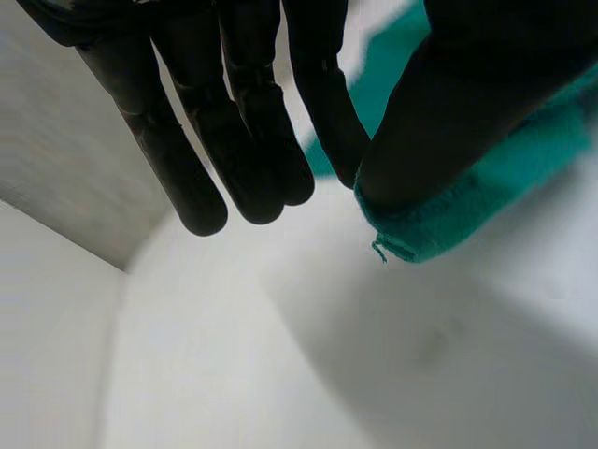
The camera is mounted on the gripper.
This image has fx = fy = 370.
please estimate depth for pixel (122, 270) Looks like 0.656 meters.
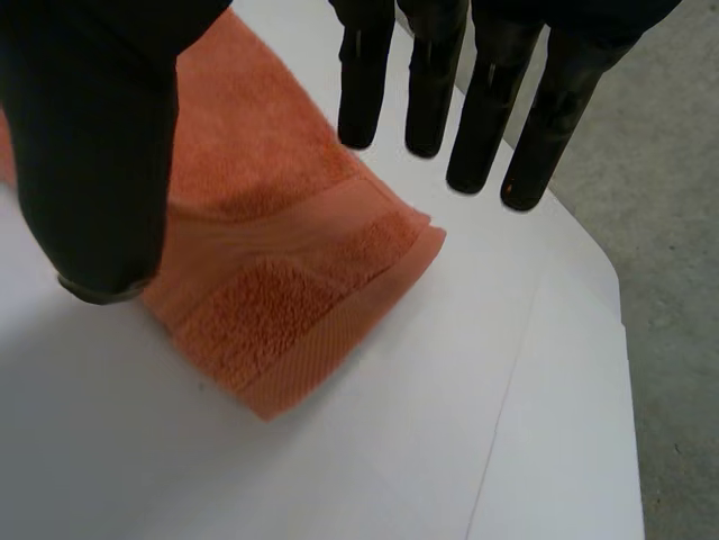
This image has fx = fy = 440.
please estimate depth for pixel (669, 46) Looks like 0.499 meters.
